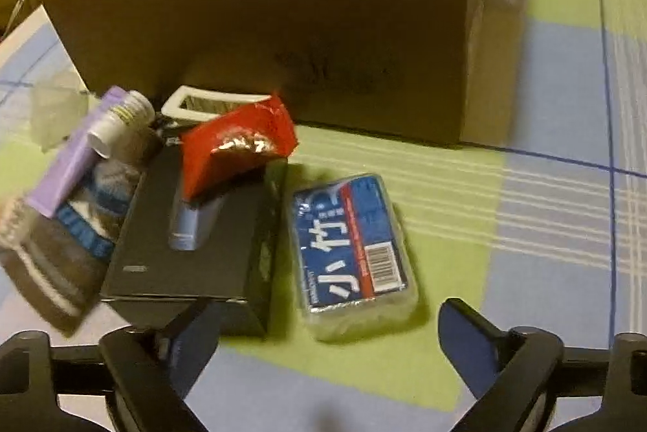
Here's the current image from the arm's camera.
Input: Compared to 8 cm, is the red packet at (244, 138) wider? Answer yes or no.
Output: no
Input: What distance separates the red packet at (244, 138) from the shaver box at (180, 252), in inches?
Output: Approximately 2.6 in.
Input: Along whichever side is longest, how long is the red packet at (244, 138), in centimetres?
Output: It measures roughly 6.4 cm.
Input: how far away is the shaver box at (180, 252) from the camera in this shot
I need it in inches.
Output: The shaver box at (180, 252) sits about 9.2 in away.
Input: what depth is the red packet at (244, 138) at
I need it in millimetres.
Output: Somewhere near 244 mm.
